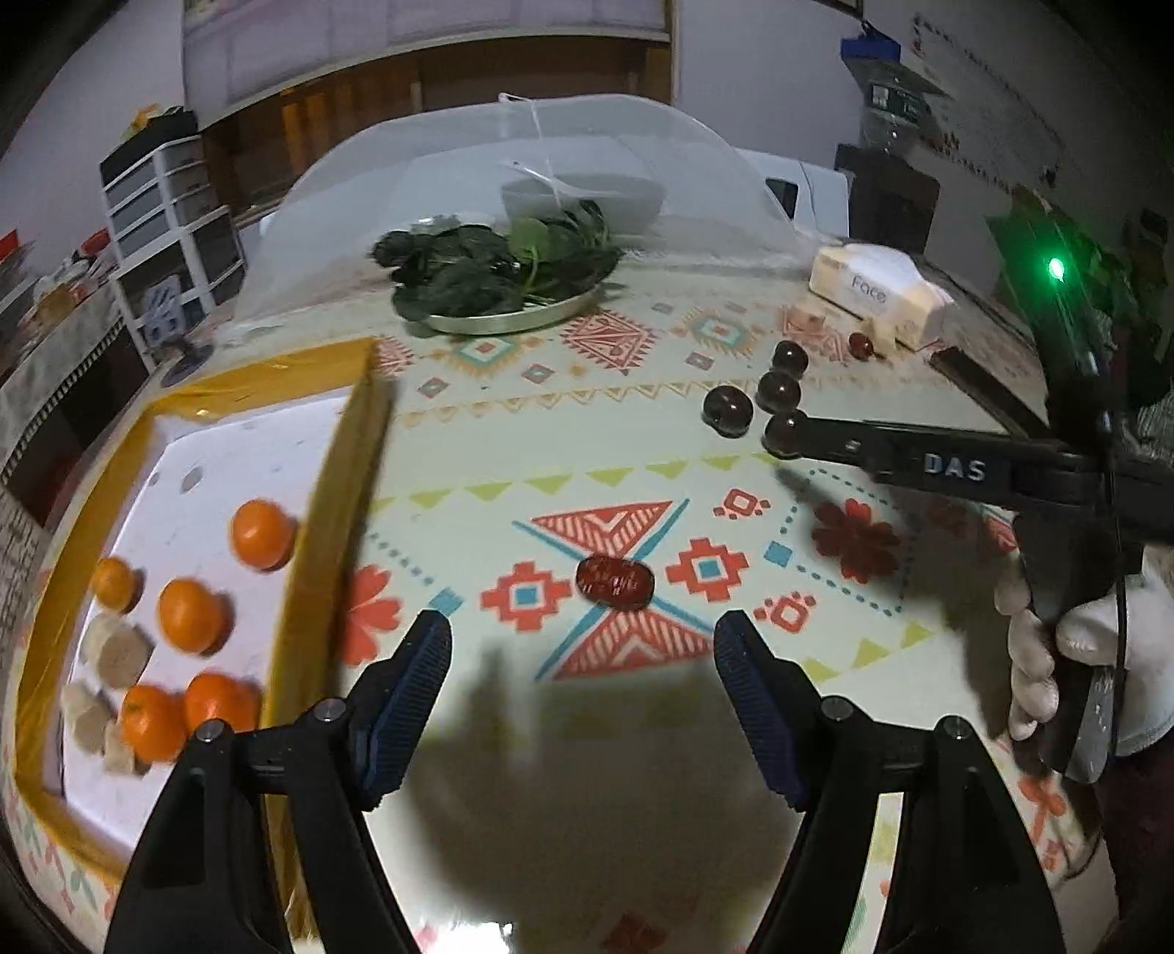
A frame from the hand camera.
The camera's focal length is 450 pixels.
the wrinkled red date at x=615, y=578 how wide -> 0.8 inches, roughly.
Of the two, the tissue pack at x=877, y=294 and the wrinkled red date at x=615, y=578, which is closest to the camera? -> Pretty sure it's the wrinkled red date.
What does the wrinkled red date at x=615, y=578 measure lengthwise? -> It's about 1.2 inches long.
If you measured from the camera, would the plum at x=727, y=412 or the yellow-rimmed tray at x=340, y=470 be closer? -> The yellow-rimmed tray is the nearer one.
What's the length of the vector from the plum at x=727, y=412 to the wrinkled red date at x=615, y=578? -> 4.8 inches
